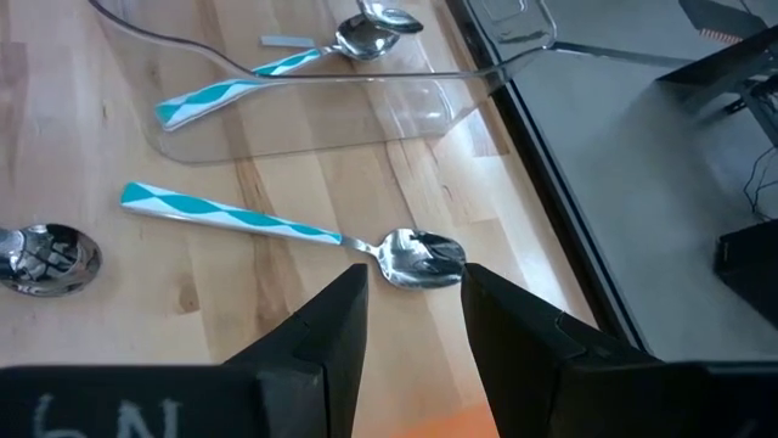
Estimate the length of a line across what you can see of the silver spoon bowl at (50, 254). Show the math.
Actual size: about 3.2 cm
Edge pixels: (51, 224), (51, 296)
Size in pixels = 296 - 224 = 72 px
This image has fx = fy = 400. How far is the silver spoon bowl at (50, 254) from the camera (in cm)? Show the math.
Distance = focal length * actual size / size in pixels = 400 * 3.2 / 72 = 17.8 cm
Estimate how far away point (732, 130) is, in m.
2.561
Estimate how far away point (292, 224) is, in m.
0.232
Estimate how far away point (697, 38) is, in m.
2.949
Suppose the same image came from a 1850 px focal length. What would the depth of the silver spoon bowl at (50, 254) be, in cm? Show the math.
Distance = focal length * actual size / size in pixels = 1850 * 3.2 / 72 = 82.2 cm
